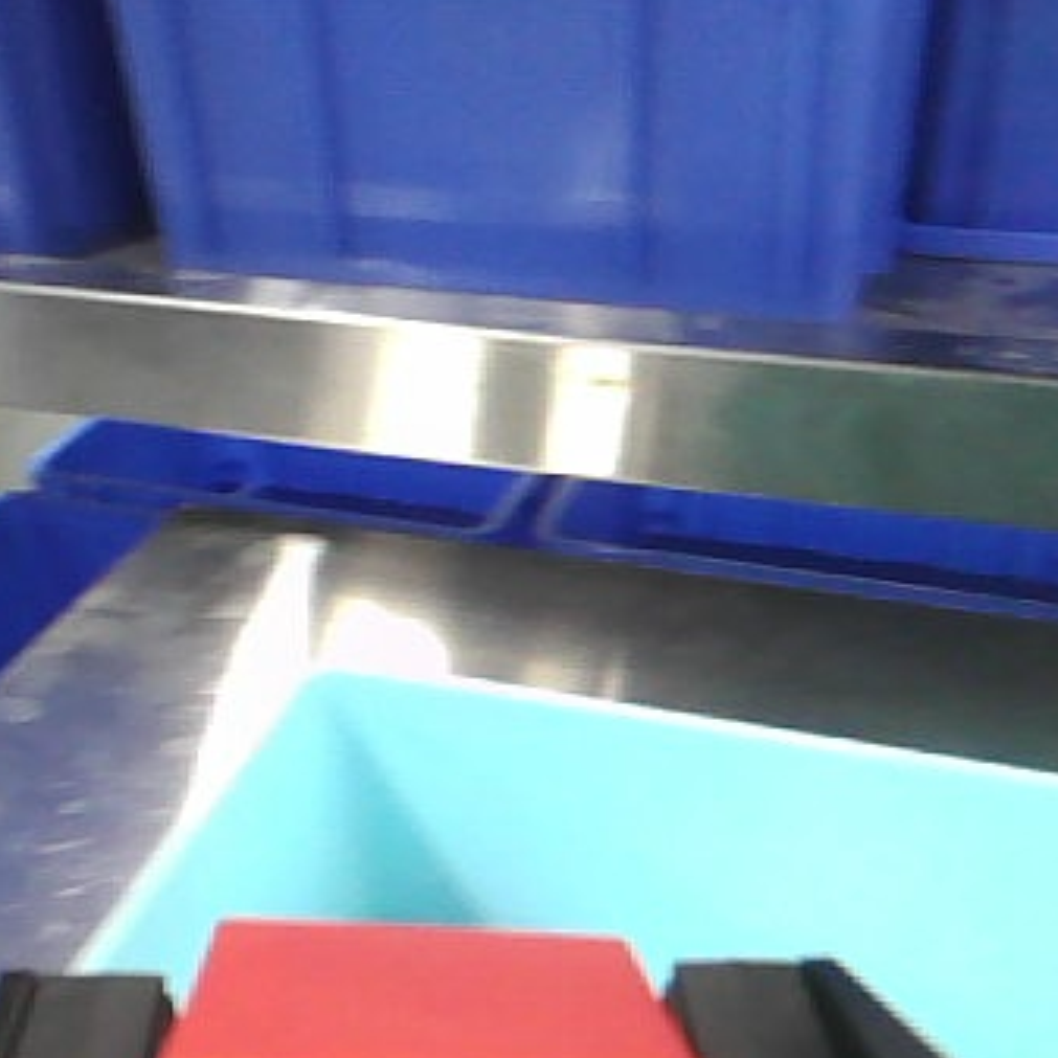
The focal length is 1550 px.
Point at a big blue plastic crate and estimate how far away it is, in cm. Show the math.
Position in the image: (673, 127)
Endpoints: (142, 130), (908, 130)
Size in the image = 908 − 142 = 766 px
Real size ≈ 32.7 cm
Depth = focal length × real size ÷ size in the image = 1550 × 32.7 ÷ 766 = 66.2 cm
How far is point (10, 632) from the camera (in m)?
1.276
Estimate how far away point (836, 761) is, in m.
0.379
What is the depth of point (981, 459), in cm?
55.8
